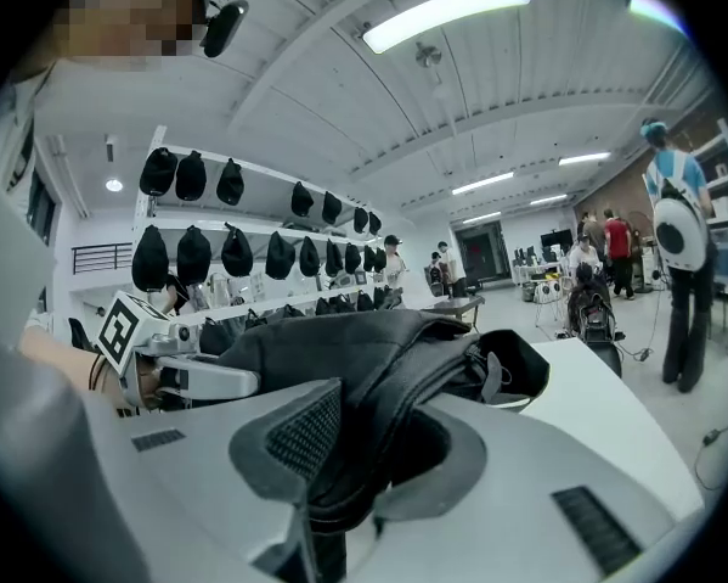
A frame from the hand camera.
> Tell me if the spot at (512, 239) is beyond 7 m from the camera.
No.
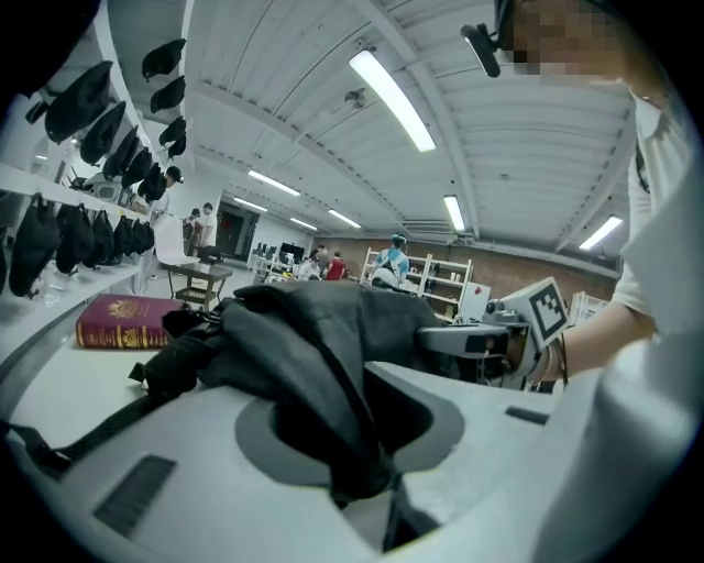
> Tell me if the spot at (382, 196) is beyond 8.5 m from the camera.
No.
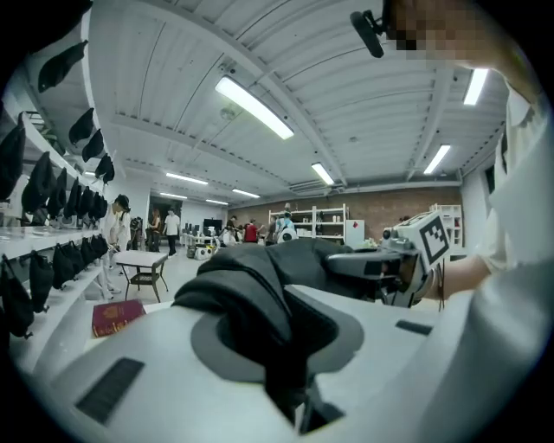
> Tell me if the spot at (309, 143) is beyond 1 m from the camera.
Yes.
